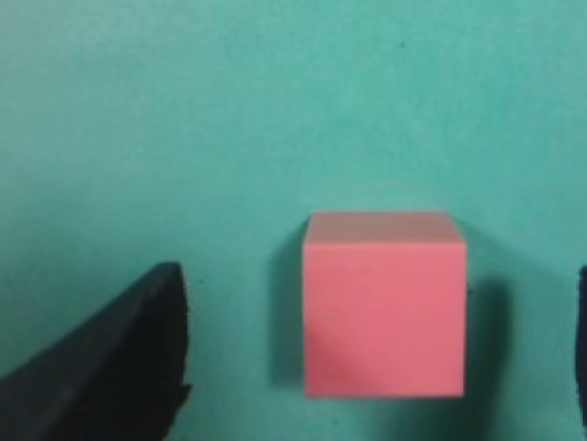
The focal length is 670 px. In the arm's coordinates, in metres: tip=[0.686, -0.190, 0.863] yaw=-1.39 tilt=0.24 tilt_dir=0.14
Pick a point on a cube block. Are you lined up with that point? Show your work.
Cube block: pixel (382, 303)
Where the gripper would land: (374, 222)
Offset right in the image ≈ 0.002 m
Offset up in the image ≈ -0.016 m
Image right, in the arm's axes = (cos(yaw), sin(yaw)) = (cos(-1.39), sin(-1.39)) = (0.180, -0.984)
Image up, in the arm's axes = (-sin(yaw), cos(yaw)) = (0.984, 0.180)
Move = offset right × image right + offset up × image up = 0.002 × (0.180, -0.984) + (-0.016) × (0.984, 0.180) = (-0.015, -0.005) m
Target = tip + move = (0.686, -0.190) + (-0.015, -0.005) = (0.671, -0.195) m
Length of the move = √((-0.015)² + (-0.005)²) = 0.016 m
Lined up (within 0.02 m)? 0.016 < 0.02, so yes
